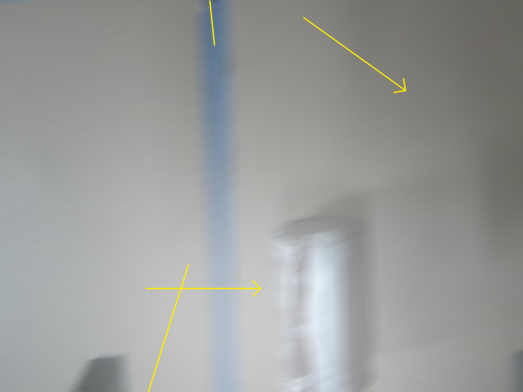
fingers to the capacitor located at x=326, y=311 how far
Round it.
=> 0.03 meters.
